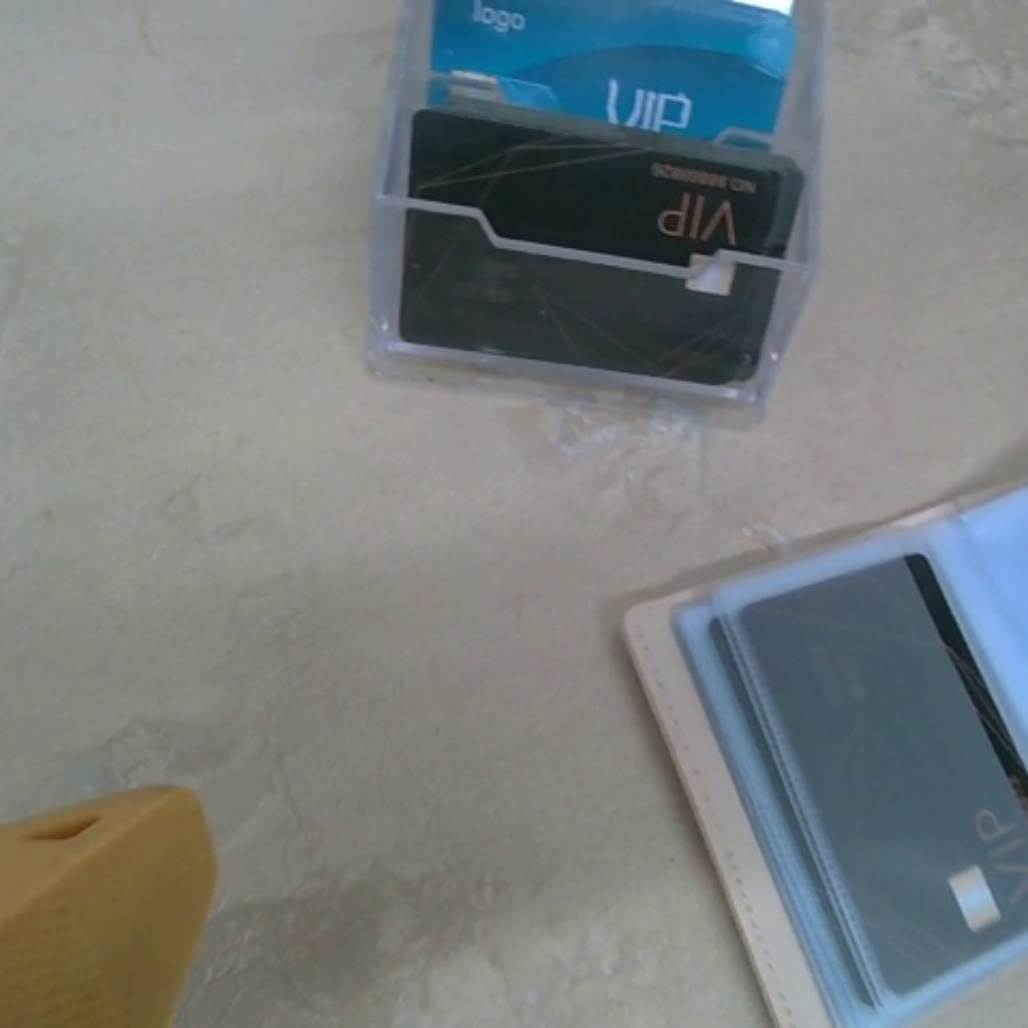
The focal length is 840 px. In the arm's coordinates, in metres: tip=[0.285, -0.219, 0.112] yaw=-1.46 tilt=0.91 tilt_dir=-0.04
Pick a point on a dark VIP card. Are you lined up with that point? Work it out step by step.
Dark VIP card: at (913, 802)
Spot straight below the gripper: (526, 852)
Gap right in the picture ≈ 0.085 m
Gap up in the picture ≈ 0.011 m
Picture right, in the arm's axes = (cos(yaw), sin(yaw)) = (cos(-1.46), sin(-1.46)) = (0.111, -0.994)
Picture up, in the arm's axes = (-sin(yaw), cos(yaw)) = (0.994, 0.111)
Move = gap right × picture right + gap up × picture up = 0.085 × (0.111, -0.994) + 0.011 × (0.994, 0.111) = (0.020, -0.083) m
Target = tip + move = (0.285, -0.219) + (0.020, -0.083) = (0.305, -0.302) m
Distance to move = √(0.020² + (-0.083)²) = 0.085 m
Lined up (within 0.02 m)? 0.085 ≥ 0.02, so no
